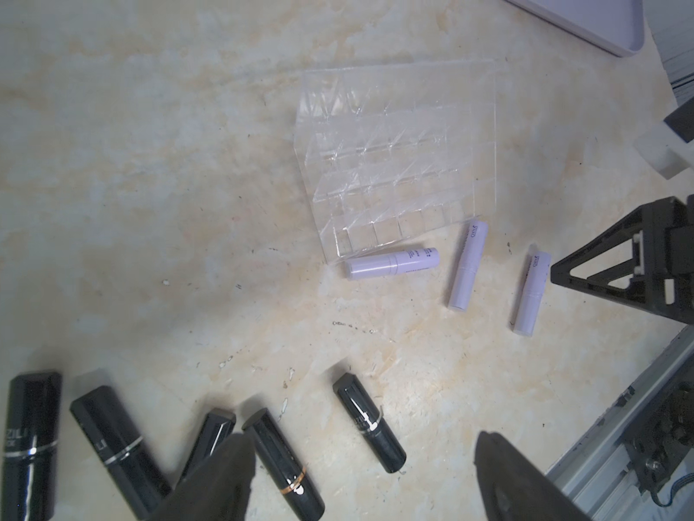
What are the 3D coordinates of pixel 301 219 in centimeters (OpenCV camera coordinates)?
(-3.4, -2.9, 22.7)

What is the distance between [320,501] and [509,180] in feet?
1.025

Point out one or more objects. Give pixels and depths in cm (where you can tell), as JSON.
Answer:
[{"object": "clear gridded plastic organizer", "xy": [399, 158]}, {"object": "beige tabletop", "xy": [110, 180], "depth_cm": 19.4}]

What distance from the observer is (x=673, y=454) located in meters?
0.300

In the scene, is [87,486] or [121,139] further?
[121,139]

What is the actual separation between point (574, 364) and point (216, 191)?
1.221 ft

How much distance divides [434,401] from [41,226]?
29.4 centimetres

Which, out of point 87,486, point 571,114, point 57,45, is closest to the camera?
point 87,486

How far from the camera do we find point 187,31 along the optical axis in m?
0.221

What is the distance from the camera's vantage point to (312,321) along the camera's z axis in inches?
8.64

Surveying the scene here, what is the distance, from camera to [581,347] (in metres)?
0.299

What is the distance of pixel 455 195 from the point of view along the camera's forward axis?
0.274 metres

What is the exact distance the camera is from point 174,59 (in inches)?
8.51

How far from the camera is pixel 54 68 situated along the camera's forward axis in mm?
194

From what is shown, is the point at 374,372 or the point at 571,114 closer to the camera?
the point at 374,372

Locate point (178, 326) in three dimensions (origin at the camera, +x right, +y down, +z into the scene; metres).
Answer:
(-0.111, 0.041, 0.194)

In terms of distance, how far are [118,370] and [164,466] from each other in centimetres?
6.4

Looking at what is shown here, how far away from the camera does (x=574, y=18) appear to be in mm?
349
